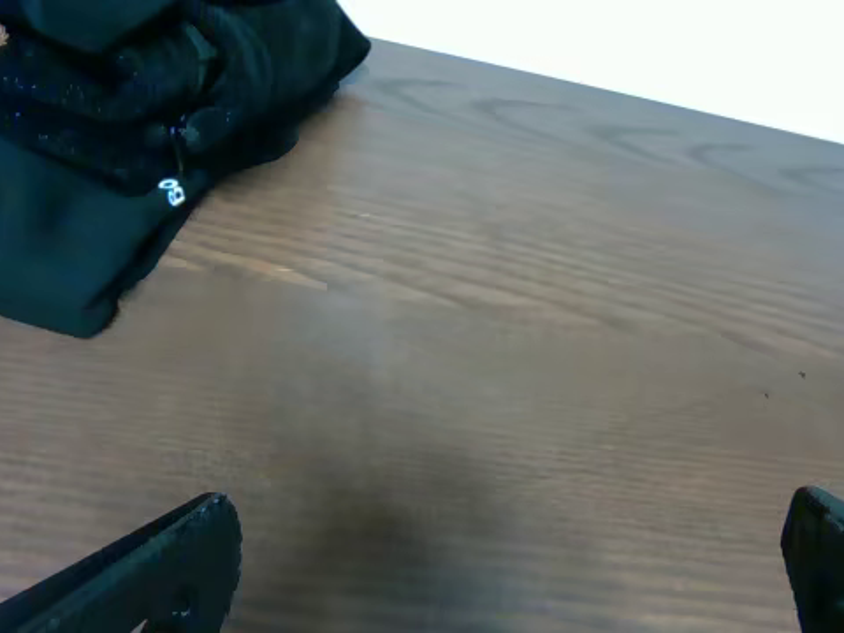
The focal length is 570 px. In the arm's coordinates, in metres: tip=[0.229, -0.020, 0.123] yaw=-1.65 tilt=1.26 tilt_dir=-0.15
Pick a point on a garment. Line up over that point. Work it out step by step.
Garment: pixel (57, 225)
Spot straight below the gripper: below the picture
Gap right in the picture ≈ -0.181 m
Gap up in the picture ≈ 0.166 m
Picture right, in the arm's axes = (cos(yaw), sin(yaw)) = (cos(-1.65), sin(-1.65)) = (-0.079, -0.997)
Picture up, in the arm's axes = (-sin(yaw), cos(yaw)) = (0.997, -0.079)
Move = gap right × picture right + gap up × picture up = -0.181 × (-0.079, -0.997) + 0.166 × (0.997, -0.079) = (0.180, 0.167) m
New position = tip + move = (0.229, -0.020) + (0.180, 0.167) = (0.409, 0.147) m
Length of the move = √(0.180² + 0.167²) = 0.246 m
Lined up already (within 0.02 m)? 0.246 ≥ 0.02, so no
